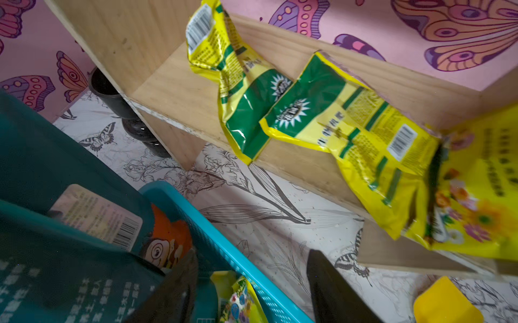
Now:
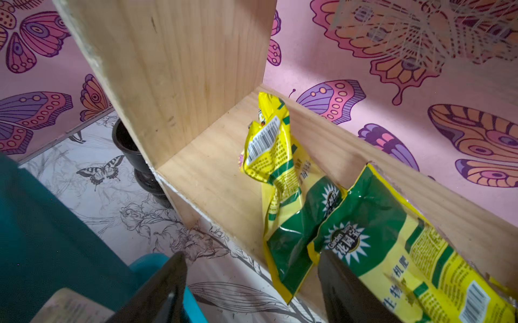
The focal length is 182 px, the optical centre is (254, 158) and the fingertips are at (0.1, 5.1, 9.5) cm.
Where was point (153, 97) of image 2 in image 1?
[98, 13]
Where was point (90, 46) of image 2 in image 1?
out of view
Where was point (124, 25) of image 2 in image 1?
out of view
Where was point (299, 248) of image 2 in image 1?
[253, 123]
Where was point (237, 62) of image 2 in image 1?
out of view
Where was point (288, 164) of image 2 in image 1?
[228, 50]
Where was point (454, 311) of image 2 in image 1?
[383, 145]
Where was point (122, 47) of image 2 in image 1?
out of view
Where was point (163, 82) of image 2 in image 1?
out of view
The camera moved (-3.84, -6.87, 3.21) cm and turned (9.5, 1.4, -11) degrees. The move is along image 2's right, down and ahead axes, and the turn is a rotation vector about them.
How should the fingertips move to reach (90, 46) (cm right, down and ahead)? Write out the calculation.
Match in image 1: out of view, so can't triangulate
Depth: about 9.5 cm
Right of the camera: about -8.6 cm
Down from the camera: about -5.5 cm
Offset = (right, down, depth) - fingertips = (-8.6, -5.5, 9.5) - (0.1, 5.1, 9.5) = (-8.7, -10.6, 0.0) cm
Is that point where the fingertips would close? no
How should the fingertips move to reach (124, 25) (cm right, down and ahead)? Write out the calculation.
Match in image 1: out of view, so can't triangulate
Depth: about 10.1 cm
Right of the camera: about -7.2 cm
Down from the camera: about -6.9 cm
Offset = (right, down, depth) - fingertips = (-7.2, -6.9, 10.1) - (0.1, 5.1, 9.5) = (-7.3, -12.0, 0.6) cm
Is that point where the fingertips would close? no
